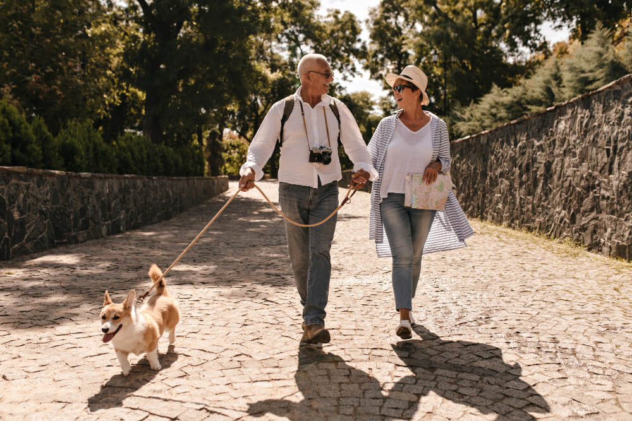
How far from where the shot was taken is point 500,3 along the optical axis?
30344 millimetres

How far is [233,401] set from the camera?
3.05 metres

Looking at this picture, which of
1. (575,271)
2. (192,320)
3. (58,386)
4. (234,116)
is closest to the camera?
(58,386)

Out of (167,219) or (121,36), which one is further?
(121,36)

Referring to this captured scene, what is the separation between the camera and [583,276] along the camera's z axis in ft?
21.5

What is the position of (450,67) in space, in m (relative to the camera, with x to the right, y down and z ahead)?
(7.52, -7.99, 29.64)

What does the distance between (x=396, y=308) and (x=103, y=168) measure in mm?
9514

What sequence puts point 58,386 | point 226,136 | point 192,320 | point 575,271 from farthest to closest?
point 226,136, point 575,271, point 192,320, point 58,386

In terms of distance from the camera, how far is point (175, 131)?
2062 centimetres

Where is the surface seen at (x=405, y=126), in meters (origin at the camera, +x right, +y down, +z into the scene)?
(0.76, -0.71, 4.50)

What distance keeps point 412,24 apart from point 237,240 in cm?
3365

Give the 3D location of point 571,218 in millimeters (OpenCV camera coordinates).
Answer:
(4319, 128, 9008)

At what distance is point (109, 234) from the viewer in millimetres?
11156

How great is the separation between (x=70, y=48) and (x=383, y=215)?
1391 centimetres

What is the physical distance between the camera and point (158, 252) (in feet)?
28.7

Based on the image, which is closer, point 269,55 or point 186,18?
point 186,18

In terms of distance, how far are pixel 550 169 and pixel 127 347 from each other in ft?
28.9

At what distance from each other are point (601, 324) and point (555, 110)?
255 inches

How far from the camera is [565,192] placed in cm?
927

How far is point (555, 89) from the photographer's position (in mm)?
12227

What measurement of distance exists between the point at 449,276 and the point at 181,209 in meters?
12.5

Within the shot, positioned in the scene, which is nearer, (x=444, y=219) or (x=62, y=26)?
(x=444, y=219)

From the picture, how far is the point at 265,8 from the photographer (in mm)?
24016
